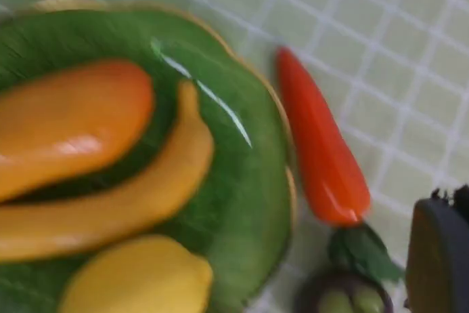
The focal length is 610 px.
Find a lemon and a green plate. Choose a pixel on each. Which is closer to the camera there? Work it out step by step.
Lemon: pixel (138, 288), depth ≈ 31.5 cm
Green plate: pixel (231, 224), depth ≈ 37.2 cm
Compare the depths: 31.5 < 37.2
Answer: lemon
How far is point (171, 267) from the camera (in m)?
0.324
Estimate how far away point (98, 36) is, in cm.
38.7
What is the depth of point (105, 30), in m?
0.387
